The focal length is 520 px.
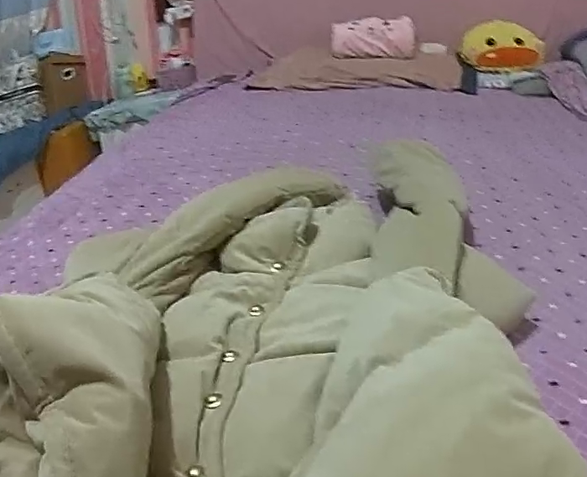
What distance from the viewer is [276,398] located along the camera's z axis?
14.67 inches

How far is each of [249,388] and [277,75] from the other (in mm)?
1483

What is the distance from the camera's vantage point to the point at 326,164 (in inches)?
37.77

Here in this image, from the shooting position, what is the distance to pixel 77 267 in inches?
22.64

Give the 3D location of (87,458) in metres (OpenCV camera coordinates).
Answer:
(-0.120, 0.116, 0.255)

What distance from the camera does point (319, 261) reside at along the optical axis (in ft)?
1.818

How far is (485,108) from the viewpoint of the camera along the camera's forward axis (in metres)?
1.307

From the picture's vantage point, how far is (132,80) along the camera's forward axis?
2200mm

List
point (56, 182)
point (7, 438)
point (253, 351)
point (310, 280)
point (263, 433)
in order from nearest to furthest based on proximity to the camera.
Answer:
point (7, 438)
point (263, 433)
point (253, 351)
point (310, 280)
point (56, 182)

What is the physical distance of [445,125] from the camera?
115.4 cm

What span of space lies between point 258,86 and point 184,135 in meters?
0.492

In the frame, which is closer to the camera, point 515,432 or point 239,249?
point 515,432

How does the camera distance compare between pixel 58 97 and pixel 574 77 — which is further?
pixel 58 97

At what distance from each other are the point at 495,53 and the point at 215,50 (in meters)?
1.071

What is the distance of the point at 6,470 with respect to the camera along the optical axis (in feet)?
0.887

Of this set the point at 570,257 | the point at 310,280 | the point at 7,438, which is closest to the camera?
the point at 7,438

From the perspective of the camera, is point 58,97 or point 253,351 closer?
point 253,351

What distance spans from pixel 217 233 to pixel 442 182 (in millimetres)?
271

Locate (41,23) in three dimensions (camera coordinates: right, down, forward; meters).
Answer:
(-1.246, -1.104, 2.164)

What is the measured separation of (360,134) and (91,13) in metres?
1.738

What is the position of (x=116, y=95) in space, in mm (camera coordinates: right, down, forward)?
(-829, -686, 2251)

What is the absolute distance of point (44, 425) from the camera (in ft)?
0.880

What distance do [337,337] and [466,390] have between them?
0.160 metres
